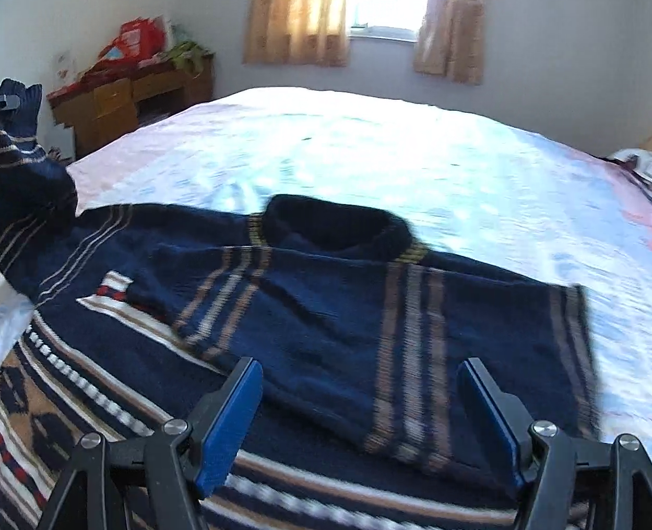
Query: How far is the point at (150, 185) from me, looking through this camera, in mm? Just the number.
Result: 437
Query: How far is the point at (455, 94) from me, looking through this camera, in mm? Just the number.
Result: 1645
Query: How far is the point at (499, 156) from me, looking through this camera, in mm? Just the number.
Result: 589
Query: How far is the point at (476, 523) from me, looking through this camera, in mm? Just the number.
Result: 110
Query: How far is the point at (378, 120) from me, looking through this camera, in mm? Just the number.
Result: 715
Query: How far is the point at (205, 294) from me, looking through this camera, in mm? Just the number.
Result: 243
